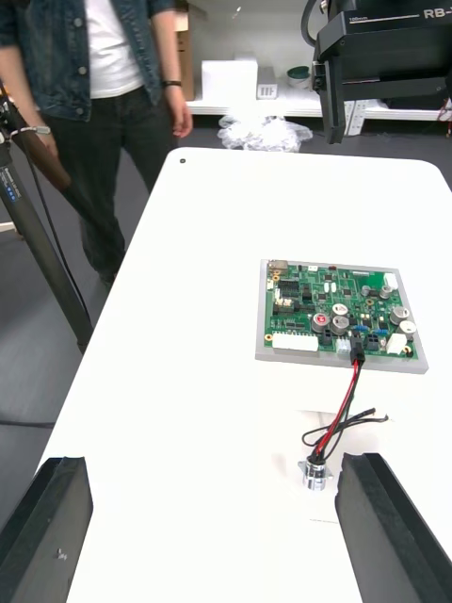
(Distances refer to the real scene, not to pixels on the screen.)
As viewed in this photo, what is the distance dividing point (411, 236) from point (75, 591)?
32.78 inches

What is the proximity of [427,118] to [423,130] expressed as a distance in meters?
0.148

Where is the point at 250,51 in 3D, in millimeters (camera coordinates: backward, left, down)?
(-2651, -197, -1804)

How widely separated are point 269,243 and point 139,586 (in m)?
0.607

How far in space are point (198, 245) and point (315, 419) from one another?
42.4 cm

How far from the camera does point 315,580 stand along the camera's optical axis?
40.3cm

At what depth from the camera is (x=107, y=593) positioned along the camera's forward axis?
1.297 feet

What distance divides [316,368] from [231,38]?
289.1 cm

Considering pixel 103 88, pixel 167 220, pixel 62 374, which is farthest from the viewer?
pixel 62 374

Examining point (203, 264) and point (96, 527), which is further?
point (203, 264)

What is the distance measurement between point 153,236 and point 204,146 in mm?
1991

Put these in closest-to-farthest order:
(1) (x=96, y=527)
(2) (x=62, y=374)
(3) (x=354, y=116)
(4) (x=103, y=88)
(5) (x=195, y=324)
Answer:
1. (1) (x=96, y=527)
2. (5) (x=195, y=324)
3. (4) (x=103, y=88)
4. (2) (x=62, y=374)
5. (3) (x=354, y=116)

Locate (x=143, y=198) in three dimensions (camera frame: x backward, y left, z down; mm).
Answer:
(-2125, 456, -586)

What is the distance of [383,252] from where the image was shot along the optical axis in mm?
763

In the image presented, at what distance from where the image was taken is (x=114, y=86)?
1020mm

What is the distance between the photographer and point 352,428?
1.695 ft

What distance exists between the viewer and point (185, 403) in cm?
54.1

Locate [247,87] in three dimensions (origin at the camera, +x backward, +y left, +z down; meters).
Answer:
(-2.544, -0.169, -1.479)

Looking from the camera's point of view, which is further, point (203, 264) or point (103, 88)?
point (103, 88)

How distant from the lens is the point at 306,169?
3.237 feet

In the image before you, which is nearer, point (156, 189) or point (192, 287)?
point (192, 287)

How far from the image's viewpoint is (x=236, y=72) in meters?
2.483

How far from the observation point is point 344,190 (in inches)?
36.08
